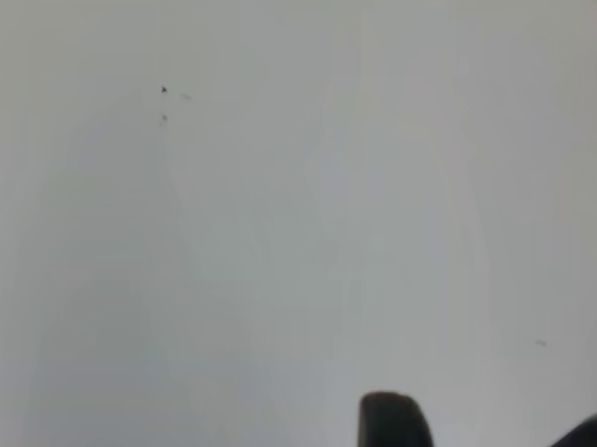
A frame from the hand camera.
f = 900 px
* **sensor-to-spot at column 179, row 0 distance:** 67.4 centimetres
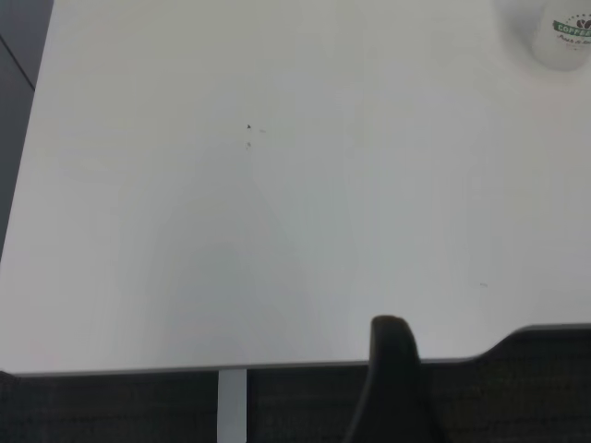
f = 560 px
* **sensor-to-spot at column 531, row 412 distance:** 135.1 centimetres
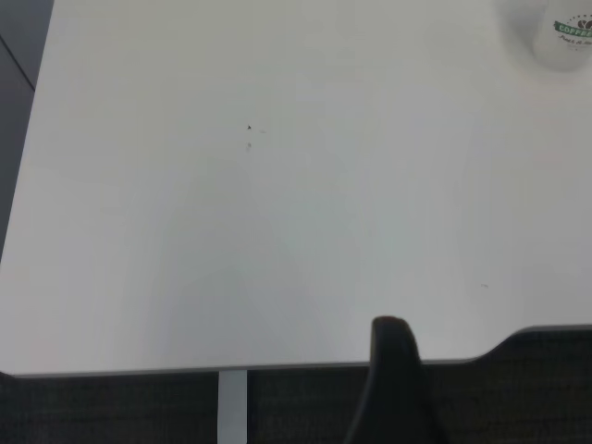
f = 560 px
* **sensor-to-spot at column 19, row 245 distance:** 60.1 centimetres
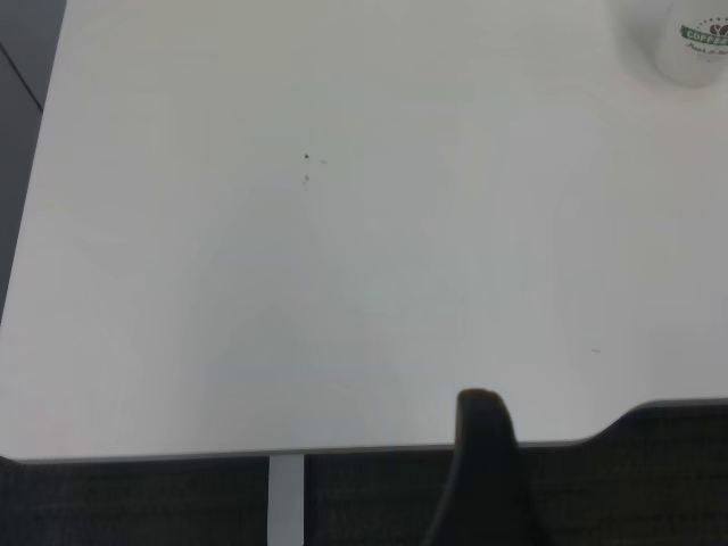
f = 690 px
* **sensor-to-spot at column 537, row 218 distance:** 60.3 centimetres
